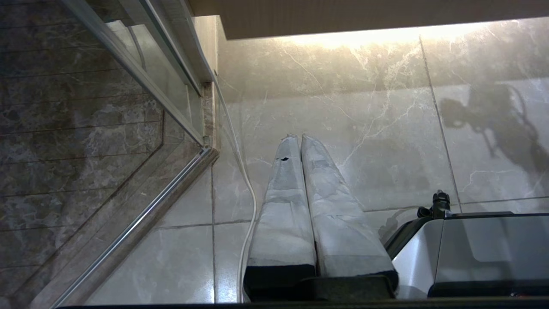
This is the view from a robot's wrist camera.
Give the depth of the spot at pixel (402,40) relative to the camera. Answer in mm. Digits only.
687

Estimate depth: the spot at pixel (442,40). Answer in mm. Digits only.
684

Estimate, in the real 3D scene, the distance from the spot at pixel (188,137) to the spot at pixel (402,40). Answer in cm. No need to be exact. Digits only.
58

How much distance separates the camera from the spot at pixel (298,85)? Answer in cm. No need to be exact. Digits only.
67

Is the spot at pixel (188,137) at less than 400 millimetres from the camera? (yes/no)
no

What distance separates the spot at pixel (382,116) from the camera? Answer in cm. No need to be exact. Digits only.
64

